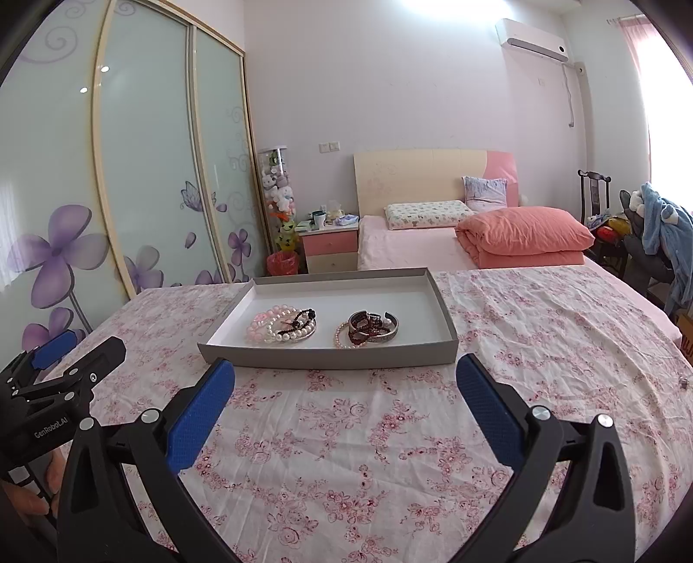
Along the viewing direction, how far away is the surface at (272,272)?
I'd estimate 208.2 cm.

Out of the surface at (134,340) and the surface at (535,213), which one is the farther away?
the surface at (535,213)

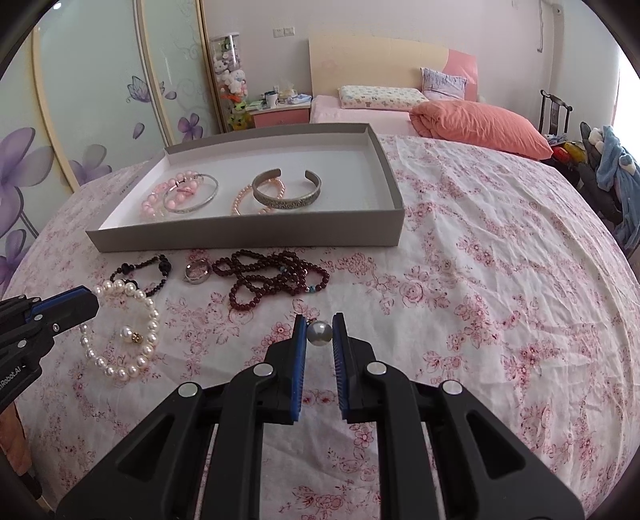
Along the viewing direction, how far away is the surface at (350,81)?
I'd estimate 161.8 cm.

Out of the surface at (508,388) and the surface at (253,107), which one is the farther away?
the surface at (253,107)

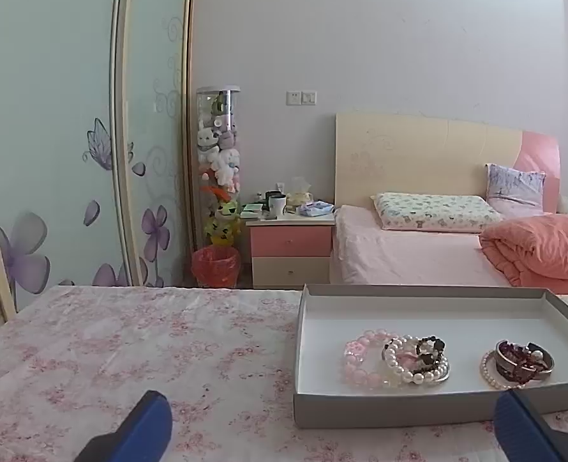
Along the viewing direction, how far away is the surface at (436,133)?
I'd estimate 214.5 cm.

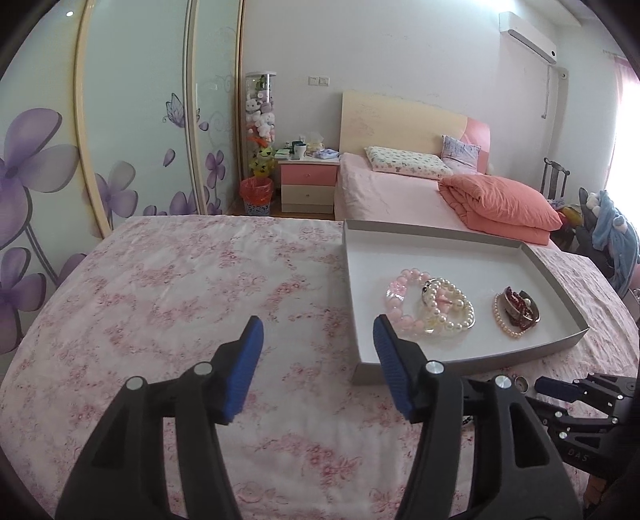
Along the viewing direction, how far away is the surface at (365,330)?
I'd estimate 21.4 cm.

